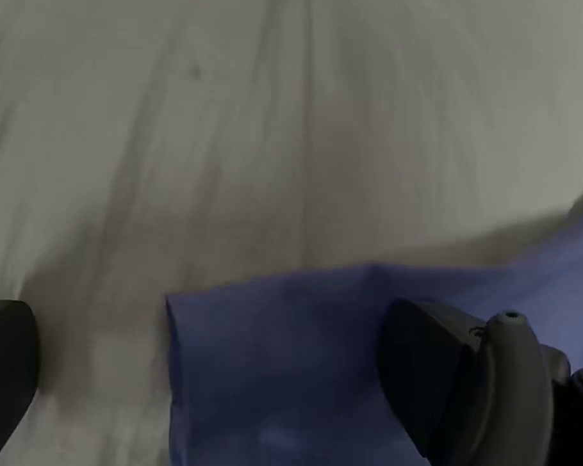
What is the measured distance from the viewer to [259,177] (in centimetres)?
10.2

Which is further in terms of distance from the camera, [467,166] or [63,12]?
[467,166]

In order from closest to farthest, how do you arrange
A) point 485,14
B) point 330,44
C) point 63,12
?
point 63,12, point 330,44, point 485,14

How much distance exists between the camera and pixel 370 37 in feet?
0.406

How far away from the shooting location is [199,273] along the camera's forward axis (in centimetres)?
9.4

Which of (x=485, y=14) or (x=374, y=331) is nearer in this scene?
(x=374, y=331)

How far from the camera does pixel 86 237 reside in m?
0.085

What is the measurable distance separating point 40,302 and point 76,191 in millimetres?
32

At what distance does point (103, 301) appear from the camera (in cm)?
8.5

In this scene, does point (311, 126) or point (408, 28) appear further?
point (408, 28)

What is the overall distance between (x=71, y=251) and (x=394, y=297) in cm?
9.3

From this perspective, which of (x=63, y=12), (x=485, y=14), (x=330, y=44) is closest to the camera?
(x=63, y=12)

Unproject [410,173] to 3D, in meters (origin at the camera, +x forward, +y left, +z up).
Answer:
(0.120, -0.041, 0.018)

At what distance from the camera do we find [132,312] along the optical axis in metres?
0.087

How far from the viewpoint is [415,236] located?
11.8 centimetres

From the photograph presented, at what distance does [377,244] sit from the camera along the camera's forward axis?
0.112 meters

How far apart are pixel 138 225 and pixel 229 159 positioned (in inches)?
1.23

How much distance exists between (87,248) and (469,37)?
0.587 ft

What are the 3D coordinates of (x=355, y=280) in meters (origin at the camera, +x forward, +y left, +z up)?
(0.107, -0.019, -0.014)

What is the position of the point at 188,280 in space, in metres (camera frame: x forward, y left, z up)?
(0.093, 0.026, -0.013)

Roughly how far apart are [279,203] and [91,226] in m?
0.052

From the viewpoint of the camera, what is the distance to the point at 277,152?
105 mm

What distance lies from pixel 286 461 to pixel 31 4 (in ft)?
0.560
